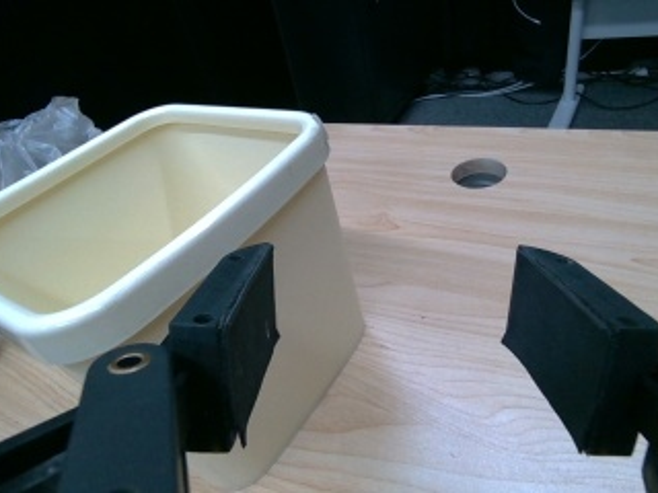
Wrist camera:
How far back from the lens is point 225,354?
approx. 7 centimetres
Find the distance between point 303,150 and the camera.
approx. 20 centimetres
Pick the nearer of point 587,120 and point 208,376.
point 208,376
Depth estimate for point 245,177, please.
approx. 29 centimetres
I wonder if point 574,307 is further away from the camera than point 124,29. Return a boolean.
false
